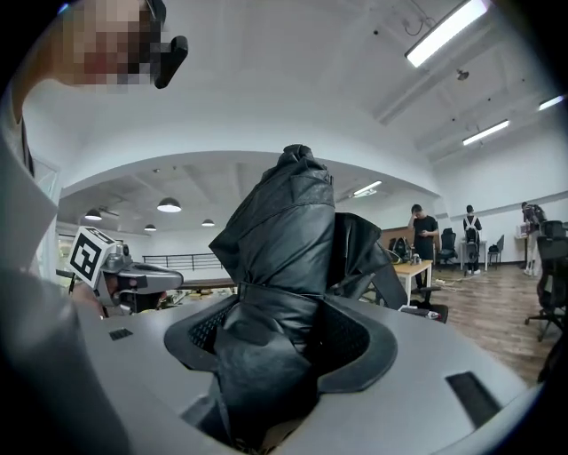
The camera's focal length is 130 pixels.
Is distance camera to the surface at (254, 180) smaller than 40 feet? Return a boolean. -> True
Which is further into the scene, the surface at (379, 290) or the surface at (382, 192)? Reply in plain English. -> Looks like the surface at (382, 192).
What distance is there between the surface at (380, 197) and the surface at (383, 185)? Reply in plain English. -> The distance is about 2.5 feet.
